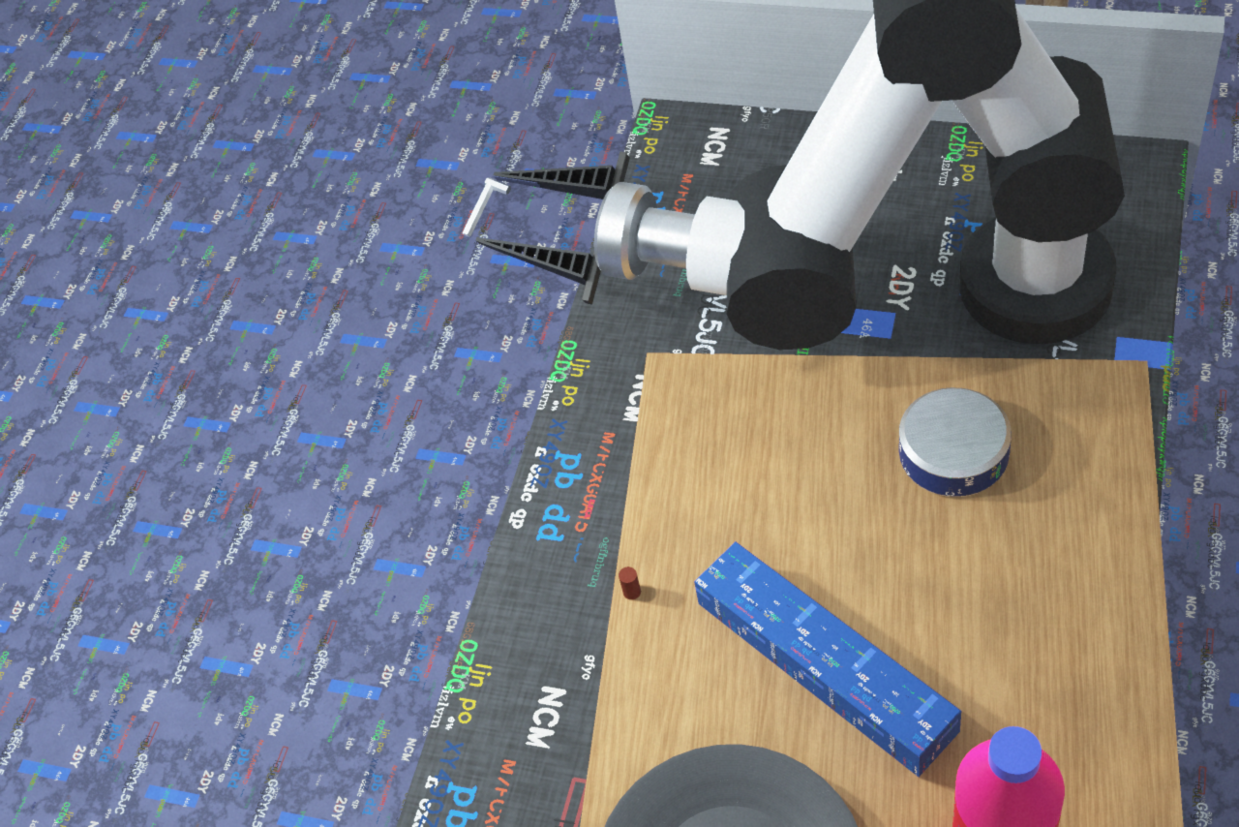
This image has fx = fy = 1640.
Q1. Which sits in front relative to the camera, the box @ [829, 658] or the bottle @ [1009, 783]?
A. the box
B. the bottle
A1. B

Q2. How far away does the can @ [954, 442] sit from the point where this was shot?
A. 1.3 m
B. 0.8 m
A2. A

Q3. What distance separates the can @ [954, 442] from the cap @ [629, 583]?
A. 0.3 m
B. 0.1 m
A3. A

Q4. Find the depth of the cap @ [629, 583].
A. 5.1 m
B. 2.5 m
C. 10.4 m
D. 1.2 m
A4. D

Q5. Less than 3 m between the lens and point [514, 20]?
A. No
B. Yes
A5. B

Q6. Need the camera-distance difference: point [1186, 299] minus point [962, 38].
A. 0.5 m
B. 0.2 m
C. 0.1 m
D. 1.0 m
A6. D

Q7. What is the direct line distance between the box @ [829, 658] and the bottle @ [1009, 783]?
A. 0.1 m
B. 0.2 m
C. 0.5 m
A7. B

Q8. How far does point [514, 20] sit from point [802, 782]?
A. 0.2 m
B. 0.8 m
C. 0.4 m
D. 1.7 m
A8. D

